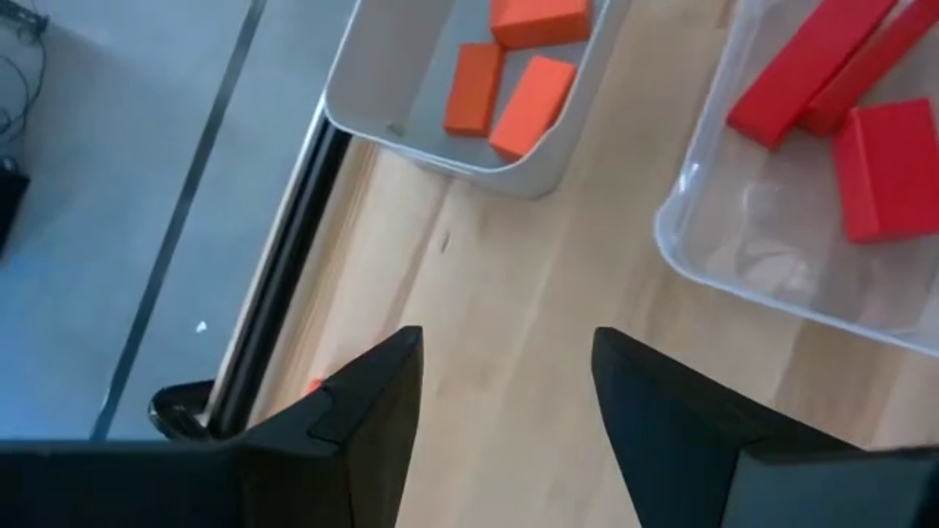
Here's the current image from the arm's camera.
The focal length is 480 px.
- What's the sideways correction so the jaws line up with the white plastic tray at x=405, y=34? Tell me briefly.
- It's 5.6 cm left.
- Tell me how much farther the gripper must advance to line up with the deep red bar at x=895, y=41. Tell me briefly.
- 15.7 cm.
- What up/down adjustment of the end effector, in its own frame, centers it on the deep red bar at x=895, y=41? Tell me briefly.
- It's 8.1 cm up in the gripper's frame.
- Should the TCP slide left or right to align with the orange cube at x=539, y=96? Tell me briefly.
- Looks like right.
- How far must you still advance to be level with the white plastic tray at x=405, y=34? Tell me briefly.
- The white plastic tray at x=405, y=34 is 25.6 cm ahead.
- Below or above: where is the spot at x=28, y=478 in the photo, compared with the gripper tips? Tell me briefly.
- The spot at x=28, y=478 appears below the gripper tips in the photo.
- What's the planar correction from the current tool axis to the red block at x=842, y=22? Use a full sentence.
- Move 17.7 cm right and 9.1 cm up to align with the red block at x=842, y=22.
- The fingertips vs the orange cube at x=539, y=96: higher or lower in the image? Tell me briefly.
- In the image, the fingertips appear lower than the orange cube at x=539, y=96.
